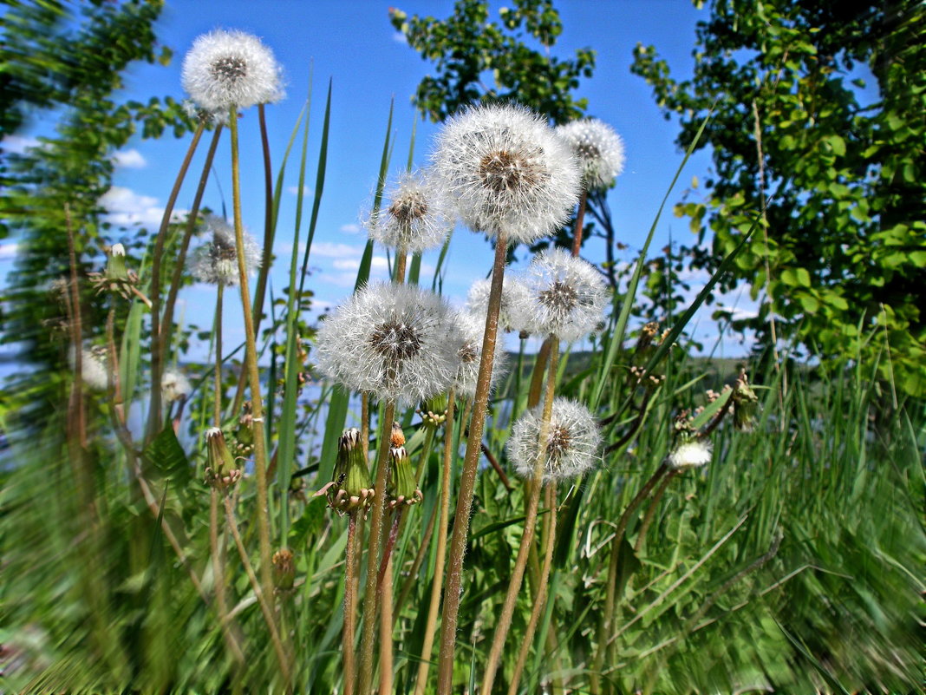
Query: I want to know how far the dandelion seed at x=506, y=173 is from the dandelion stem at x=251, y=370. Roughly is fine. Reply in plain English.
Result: They're about 12 cm apart.
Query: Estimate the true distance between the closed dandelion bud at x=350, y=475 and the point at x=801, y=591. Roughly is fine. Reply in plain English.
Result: It comes to 14 cm.
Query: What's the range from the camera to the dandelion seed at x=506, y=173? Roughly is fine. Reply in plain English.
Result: I'd estimate 26 cm.
